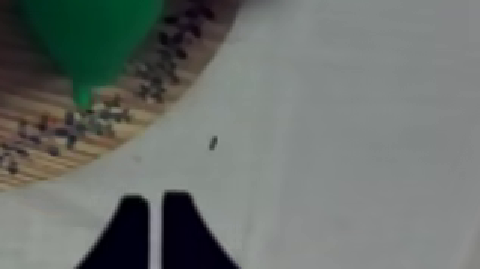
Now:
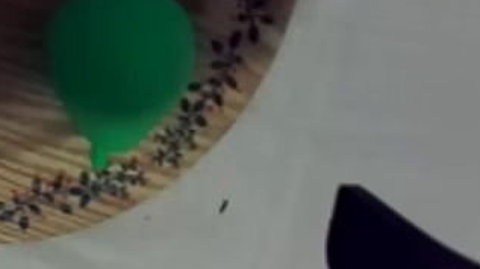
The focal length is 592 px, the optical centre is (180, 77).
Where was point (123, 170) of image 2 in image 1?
[107, 108]
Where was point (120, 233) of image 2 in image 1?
[110, 175]
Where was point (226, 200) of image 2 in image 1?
[215, 136]
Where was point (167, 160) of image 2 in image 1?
[150, 96]
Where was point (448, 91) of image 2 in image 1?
[432, 18]
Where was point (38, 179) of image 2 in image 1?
[23, 122]
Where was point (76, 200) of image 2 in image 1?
[63, 141]
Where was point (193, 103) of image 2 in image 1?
[171, 36]
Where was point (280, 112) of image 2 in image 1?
[261, 44]
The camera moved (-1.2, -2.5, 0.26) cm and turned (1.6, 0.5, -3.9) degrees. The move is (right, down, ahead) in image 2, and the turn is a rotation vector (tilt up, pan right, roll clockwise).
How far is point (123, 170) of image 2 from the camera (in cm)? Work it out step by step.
In image 1: (107, 108)
Lens distortion: small
With the camera's turn undone = (107, 108) rotated by (-1.6, -0.5, 3.9) degrees = (99, 119)
Shift in y = 119 - 170 = -51 px
Pixels from centre = 119 - 77 = 42 px
Depth = (focal length * move down - pixels from centre * move ahead) / shift = (592 * (-2.5) - 42 * 0.26) / (-51) = (-1480 - 10.92) / (-51) = -1490.92 / (-51) = 29.2 cm
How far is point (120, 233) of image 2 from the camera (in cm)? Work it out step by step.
In image 1: (110, 175)
Lens distortion: too large to triangulate
Depth by eye ≈ 30.9 cm
